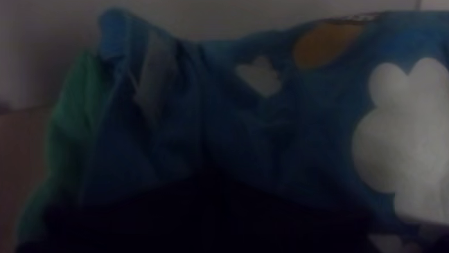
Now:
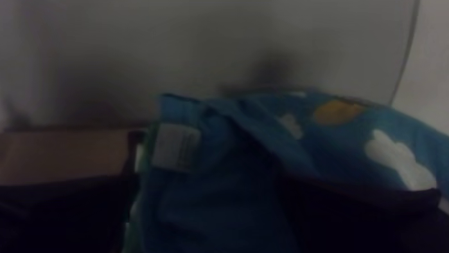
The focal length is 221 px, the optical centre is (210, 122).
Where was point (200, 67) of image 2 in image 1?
[182, 3]
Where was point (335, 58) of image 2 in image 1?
out of view
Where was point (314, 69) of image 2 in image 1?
[320, 8]
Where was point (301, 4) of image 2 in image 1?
out of view
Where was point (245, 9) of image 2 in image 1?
out of view
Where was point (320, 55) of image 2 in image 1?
out of view
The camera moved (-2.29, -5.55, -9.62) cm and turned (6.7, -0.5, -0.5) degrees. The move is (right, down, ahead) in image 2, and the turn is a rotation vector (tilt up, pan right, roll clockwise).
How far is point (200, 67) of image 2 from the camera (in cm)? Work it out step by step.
Same point in image 1: (182, 3)
Lens distortion: too large to triangulate
Depth: about 49.4 cm
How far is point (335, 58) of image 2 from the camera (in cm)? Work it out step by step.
Same point in image 1: out of view, so can't triangulate
Depth: about 44.2 cm
